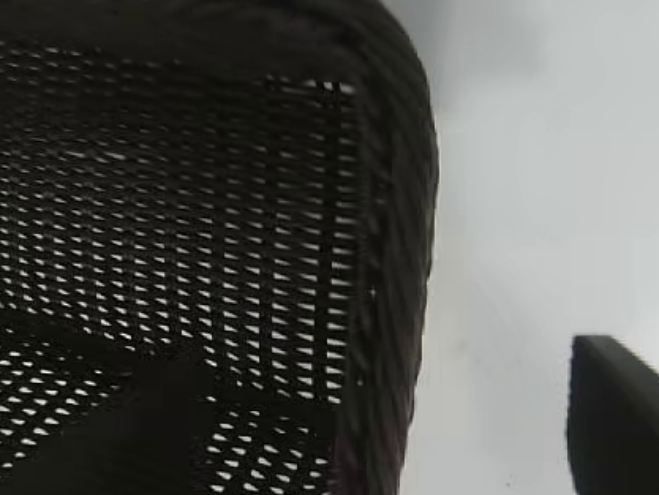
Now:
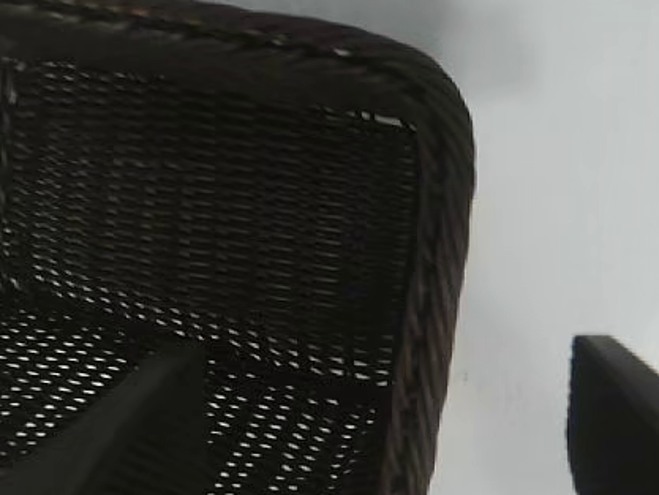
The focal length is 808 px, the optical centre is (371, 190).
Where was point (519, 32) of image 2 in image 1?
[519, 6]
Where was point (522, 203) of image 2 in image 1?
[521, 180]
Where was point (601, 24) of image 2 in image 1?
out of view
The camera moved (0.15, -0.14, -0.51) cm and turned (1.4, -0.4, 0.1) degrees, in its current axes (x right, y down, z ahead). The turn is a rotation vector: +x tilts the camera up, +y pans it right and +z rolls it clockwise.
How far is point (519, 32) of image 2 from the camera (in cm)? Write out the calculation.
In image 1: (519, 6)
Lens distortion: small
Without the rotation = (519, 6) rotated by (-1.4, 0.4, -0.1) degrees = (524, 26)
Shift in y = 26 - 32 = -6 px, too small to triangulate
Depth ≈ 36.2 cm
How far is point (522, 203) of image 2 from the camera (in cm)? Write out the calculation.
In image 1: (521, 180)
Lens distortion: small
Without the rotation = (521, 180) rotated by (-1.4, 0.4, -0.1) degrees = (527, 199)
Shift in x = 527 - 522 = 5 px, too small to triangulate
Depth ≈ 36.4 cm
